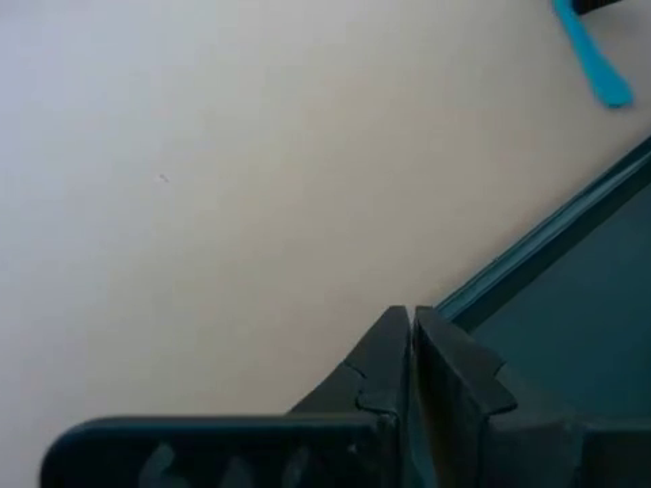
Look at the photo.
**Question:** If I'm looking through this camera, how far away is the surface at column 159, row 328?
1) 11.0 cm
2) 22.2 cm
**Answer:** 2

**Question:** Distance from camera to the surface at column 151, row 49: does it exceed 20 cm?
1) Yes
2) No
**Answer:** 1

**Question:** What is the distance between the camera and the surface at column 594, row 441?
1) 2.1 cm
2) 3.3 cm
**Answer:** 2

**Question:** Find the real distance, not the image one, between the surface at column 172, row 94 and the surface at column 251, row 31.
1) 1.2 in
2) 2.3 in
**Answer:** 2

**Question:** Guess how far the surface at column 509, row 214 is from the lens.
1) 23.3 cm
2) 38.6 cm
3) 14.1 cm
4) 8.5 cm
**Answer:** 1

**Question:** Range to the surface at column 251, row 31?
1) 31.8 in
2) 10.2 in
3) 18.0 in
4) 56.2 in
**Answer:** 2

